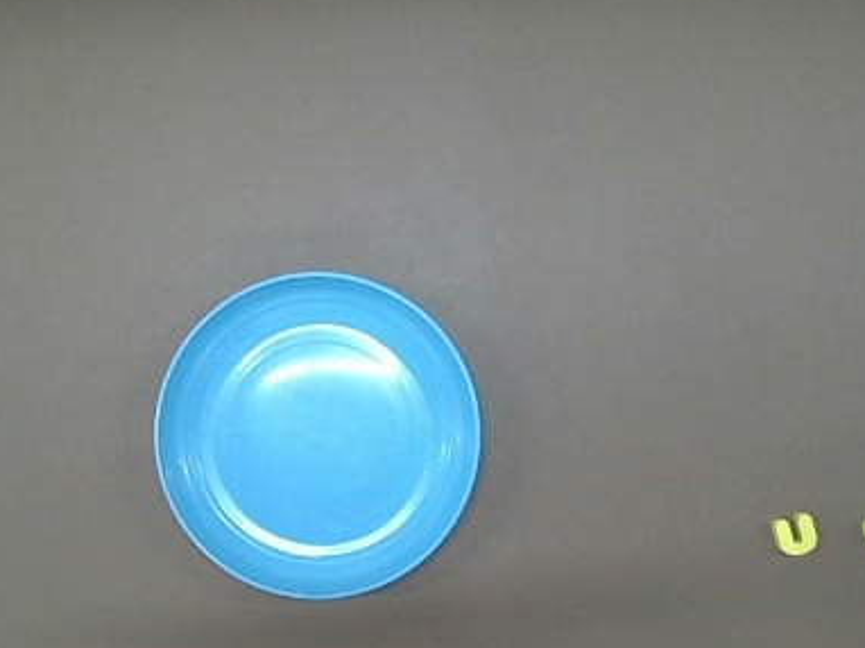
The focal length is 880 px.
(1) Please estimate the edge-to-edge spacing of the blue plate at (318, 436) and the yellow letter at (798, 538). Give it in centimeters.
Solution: 19.0
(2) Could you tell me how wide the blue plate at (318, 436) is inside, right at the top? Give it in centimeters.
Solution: 18.5
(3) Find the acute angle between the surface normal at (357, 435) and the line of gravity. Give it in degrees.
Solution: 1
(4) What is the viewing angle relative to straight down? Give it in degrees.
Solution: 7
